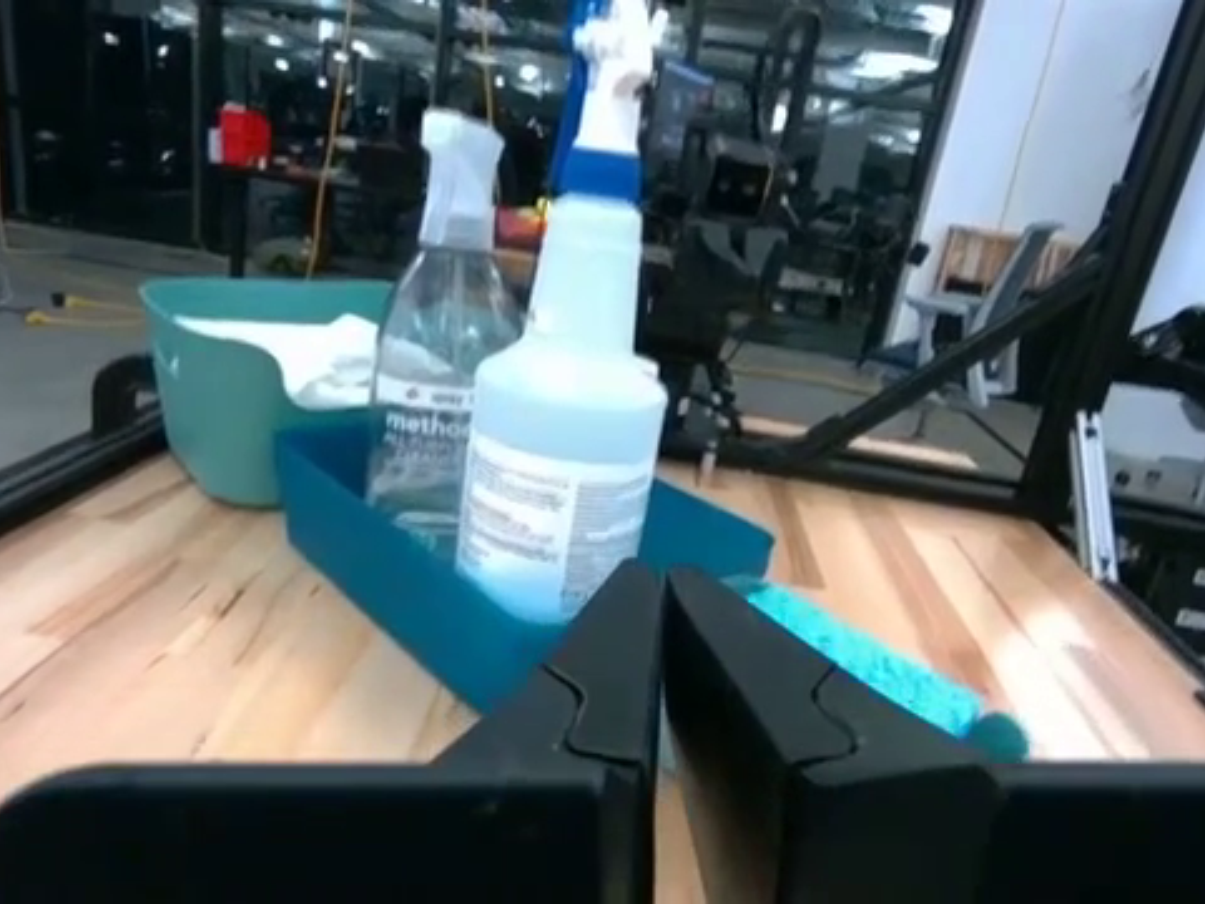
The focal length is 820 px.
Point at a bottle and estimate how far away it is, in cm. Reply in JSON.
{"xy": [450, 325], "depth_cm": 39.3}
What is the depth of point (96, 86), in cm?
491.5
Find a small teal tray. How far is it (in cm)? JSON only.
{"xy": [478, 649], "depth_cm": 36.7}
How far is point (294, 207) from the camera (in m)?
5.002
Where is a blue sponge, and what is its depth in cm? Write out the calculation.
Position in the image: (947, 699)
Opposite edges: (729, 580), (1028, 751)
Size in pixels = sqrt((1028 - 729)**2 + (751 - 580)**2) = 344 px
Actual size ~ 14.6 cm
Depth = focal length * actual size / size in pixels = 820 * 14.6 / 344 = 34.8 cm
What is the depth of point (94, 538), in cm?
47.3
